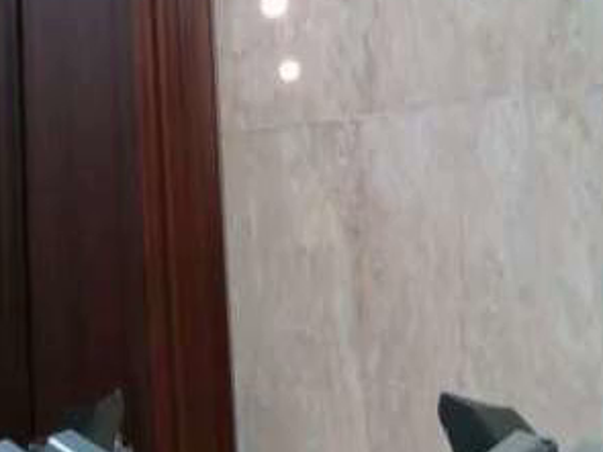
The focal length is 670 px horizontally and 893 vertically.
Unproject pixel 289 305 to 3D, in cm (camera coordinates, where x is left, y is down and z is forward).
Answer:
(0.9, 4.0, 44.8)

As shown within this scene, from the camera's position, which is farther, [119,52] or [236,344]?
[119,52]

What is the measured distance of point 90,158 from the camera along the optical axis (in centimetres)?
55.0

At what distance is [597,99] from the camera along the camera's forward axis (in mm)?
448

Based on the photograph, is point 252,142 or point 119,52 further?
point 119,52

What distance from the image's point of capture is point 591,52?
1.473ft

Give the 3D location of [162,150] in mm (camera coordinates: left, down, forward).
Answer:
(94, -38, 440)

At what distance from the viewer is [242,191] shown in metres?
0.453

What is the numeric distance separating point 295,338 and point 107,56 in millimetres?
253

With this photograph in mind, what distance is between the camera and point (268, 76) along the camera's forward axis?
0.456m

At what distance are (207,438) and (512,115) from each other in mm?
253

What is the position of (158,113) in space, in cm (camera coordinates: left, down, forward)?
(9.7, -5.7, 44.2)

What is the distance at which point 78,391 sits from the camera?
21.31 inches

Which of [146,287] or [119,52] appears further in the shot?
[119,52]

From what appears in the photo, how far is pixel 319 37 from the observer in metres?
0.456

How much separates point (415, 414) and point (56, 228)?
313 millimetres

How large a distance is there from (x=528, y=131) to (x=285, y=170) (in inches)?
6.32

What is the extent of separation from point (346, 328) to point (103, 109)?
25.5 centimetres

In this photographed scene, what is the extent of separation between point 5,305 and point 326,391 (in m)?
0.288

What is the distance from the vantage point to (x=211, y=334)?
426 millimetres

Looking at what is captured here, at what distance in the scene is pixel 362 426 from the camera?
0.443m
